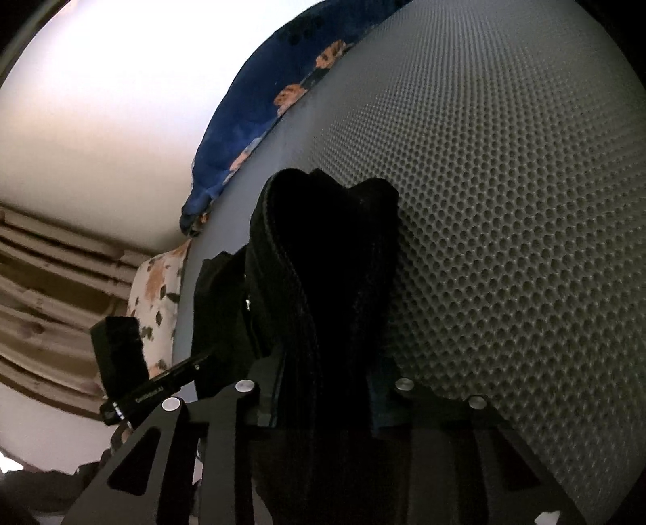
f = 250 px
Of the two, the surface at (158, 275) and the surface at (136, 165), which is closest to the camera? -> The surface at (136, 165)
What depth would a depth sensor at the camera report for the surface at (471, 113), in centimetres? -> Around 10.6 cm
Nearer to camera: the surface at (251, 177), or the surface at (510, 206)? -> The surface at (510, 206)
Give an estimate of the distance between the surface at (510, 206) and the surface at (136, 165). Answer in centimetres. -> Around 85.6 cm
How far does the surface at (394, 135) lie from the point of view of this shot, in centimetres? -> Around 15.6 cm
